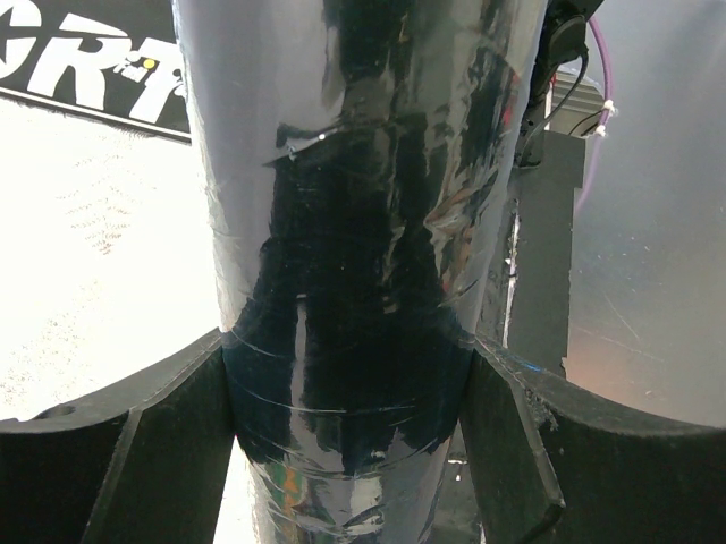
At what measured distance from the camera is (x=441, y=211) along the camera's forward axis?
8.0 centimetres

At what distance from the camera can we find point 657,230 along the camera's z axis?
1.436ft

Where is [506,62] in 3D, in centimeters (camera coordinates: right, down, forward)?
(2.5, -3.5, 7.3)

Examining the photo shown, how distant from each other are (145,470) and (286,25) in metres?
0.075

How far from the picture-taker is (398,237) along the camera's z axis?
0.079m

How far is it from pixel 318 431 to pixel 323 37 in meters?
0.078

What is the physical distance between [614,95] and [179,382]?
22.62 inches

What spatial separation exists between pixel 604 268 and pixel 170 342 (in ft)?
1.318

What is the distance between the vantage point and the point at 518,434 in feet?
0.292

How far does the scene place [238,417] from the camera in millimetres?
118

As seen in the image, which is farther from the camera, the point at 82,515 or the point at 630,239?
the point at 630,239

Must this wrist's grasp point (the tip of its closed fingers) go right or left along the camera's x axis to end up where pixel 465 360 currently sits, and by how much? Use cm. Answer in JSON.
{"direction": "right", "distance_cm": 3.0}

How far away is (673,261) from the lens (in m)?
0.426

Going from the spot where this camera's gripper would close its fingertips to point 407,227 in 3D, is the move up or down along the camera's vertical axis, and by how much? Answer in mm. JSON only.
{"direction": "up", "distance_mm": 27}

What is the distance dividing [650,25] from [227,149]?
2.215 feet

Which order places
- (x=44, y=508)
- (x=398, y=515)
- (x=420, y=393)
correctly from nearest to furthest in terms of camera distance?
1. (x=44, y=508)
2. (x=420, y=393)
3. (x=398, y=515)

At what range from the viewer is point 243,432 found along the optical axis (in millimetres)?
117

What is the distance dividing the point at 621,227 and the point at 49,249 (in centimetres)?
54.7

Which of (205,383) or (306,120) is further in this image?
(205,383)

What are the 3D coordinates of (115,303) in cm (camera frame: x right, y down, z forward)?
(-21.1, 2.4, 38.9)

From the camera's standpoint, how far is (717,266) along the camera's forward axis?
425 millimetres

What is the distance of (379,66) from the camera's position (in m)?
0.064

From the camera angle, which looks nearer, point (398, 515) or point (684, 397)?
point (398, 515)

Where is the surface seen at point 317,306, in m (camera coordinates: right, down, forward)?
(-0.007, 0.006, 0.084)

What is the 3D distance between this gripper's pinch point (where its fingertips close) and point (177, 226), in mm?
323

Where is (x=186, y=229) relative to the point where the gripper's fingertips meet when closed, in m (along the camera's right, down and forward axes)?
(-0.156, -0.062, 0.269)

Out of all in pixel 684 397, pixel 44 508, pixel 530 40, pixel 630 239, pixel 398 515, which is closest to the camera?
pixel 44 508
